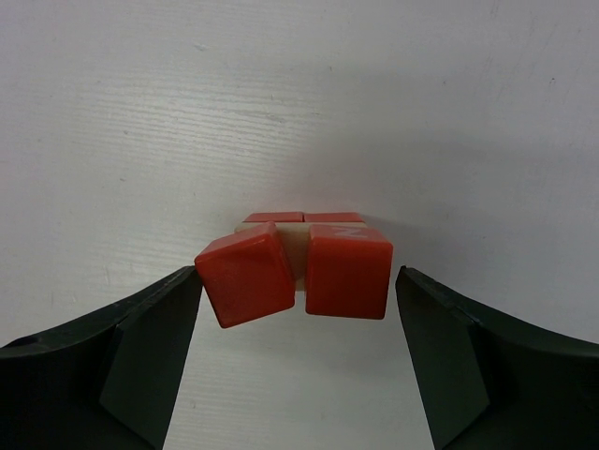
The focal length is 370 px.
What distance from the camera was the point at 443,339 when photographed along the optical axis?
9.9cm

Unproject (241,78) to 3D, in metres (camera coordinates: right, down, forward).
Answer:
(-0.028, -0.075, 0.190)

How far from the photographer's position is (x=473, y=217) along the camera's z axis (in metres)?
0.20

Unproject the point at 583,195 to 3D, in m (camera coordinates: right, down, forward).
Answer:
(0.155, -0.015, 0.196)

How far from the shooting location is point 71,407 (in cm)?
6.7

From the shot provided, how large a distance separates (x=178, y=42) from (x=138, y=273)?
0.13 m

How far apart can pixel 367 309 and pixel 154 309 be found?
71 millimetres

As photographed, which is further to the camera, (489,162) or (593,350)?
(489,162)

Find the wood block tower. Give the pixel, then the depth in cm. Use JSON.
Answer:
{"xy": [299, 258], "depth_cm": 14.2}

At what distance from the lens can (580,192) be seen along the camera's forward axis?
0.20 m

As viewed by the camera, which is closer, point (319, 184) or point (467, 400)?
point (467, 400)

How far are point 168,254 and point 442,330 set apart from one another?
6.14 inches

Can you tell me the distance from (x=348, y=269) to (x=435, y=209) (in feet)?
0.31

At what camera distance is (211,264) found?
128 mm

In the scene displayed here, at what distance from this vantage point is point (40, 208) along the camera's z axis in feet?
0.67

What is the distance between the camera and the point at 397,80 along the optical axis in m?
0.19

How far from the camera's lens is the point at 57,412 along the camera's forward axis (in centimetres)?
6.4

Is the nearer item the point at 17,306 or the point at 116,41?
the point at 116,41
